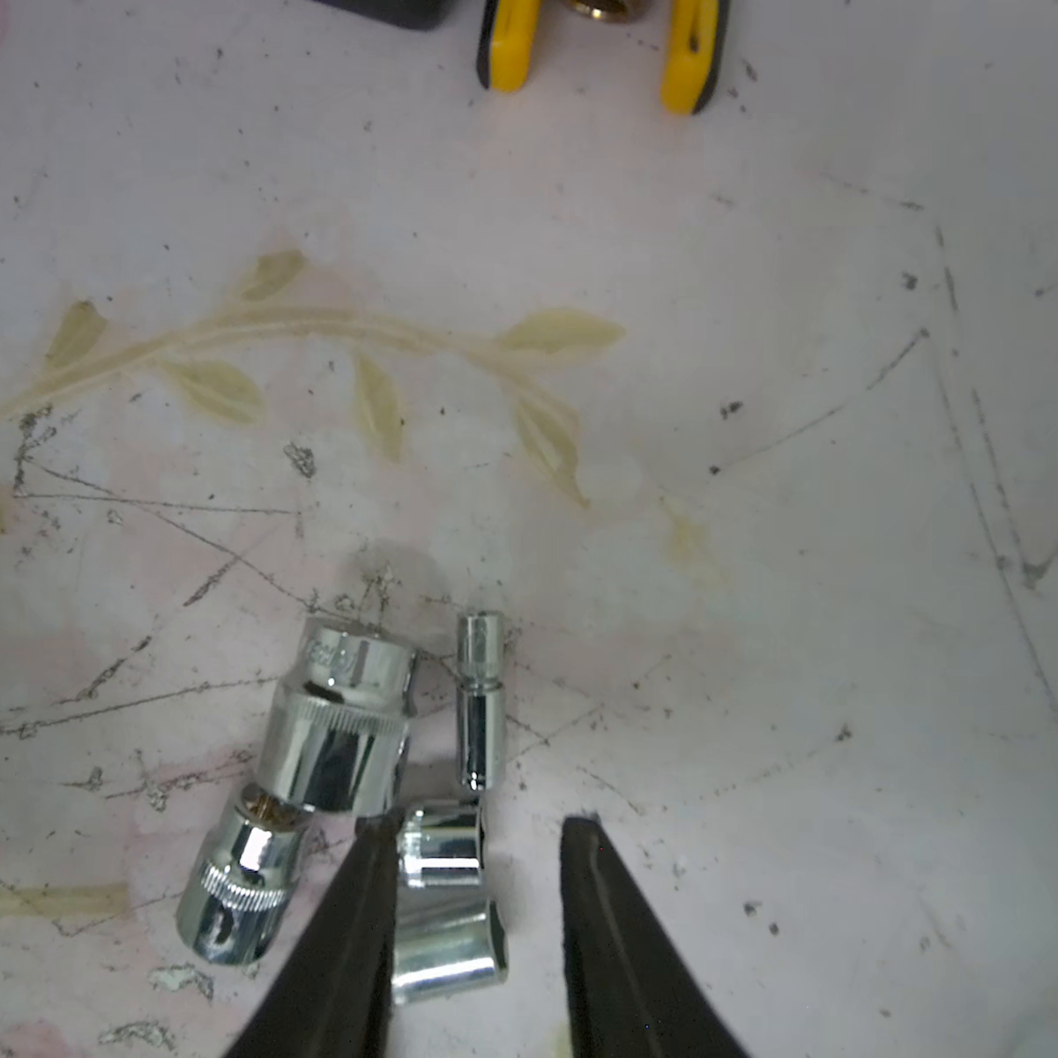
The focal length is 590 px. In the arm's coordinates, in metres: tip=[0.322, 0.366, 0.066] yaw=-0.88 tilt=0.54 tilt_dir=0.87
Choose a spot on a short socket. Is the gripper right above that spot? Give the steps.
Short socket: pixel (441, 857)
Going straight down, the gripper lands at: (496, 762)
Gap right in the picture ≈ -0.011 m
Gap up in the picture ≈ -0.017 m
Picture right, in the arm's axes = (cos(yaw), sin(yaw)) = (cos(-0.88), sin(-0.88)) = (0.637, -0.771)
Picture up, in the arm's axes = (-sin(yaw), cos(yaw)) = (0.771, 0.637)
Move = gap right × picture right + gap up × picture up = -0.011 × (0.637, -0.771) + (-0.017) × (0.771, 0.637) = (-0.020, -0.002) m
Target = tip + move = (0.322, 0.366) + (-0.020, -0.002) = (0.302, 0.364) m
Length of the move = √((-0.020)² + (-0.002)²) = 0.02010 m
Lined up (within 0.02 m)? 0.02010 ≥ 0.02, so no
